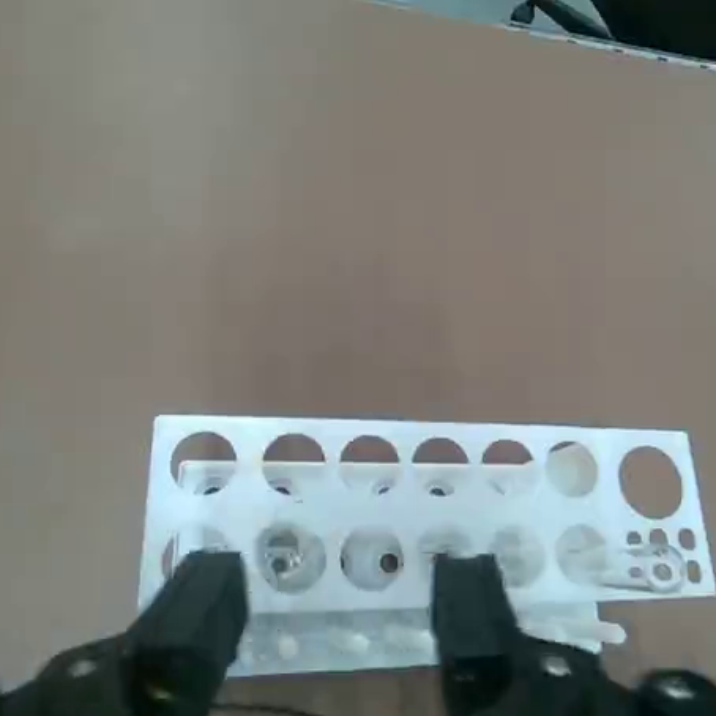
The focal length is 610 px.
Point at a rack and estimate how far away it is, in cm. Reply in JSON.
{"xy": [426, 472], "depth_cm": 23.7}
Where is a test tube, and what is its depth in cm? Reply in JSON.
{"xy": [283, 554], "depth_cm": 21.3}
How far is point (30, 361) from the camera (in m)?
0.31
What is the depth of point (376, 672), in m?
0.30
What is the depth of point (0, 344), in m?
0.30
